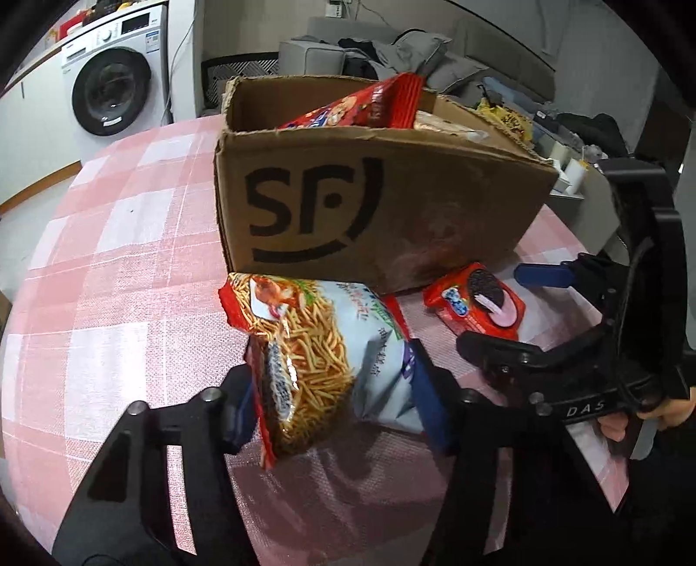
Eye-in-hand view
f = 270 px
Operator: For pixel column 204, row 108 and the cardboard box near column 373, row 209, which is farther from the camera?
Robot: pixel column 204, row 108
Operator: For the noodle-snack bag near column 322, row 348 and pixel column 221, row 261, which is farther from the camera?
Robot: pixel column 221, row 261
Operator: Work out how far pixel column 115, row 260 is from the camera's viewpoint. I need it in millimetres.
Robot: 188
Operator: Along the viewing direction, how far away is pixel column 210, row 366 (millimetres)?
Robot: 151
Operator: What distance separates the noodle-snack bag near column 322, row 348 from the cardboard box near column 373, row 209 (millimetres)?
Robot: 64
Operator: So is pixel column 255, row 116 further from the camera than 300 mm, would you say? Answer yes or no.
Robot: No
